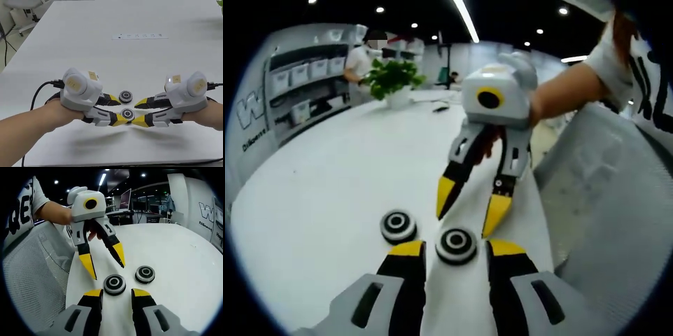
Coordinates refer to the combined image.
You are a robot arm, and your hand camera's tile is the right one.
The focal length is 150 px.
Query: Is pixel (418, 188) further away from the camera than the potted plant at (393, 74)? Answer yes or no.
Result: No.
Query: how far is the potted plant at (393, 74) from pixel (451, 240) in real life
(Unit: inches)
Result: 31in.
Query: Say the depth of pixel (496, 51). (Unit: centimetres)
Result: 356cm.
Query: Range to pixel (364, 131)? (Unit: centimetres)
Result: 45cm.
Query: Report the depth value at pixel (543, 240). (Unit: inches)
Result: 6in.
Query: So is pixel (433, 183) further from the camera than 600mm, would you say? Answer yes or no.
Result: No.
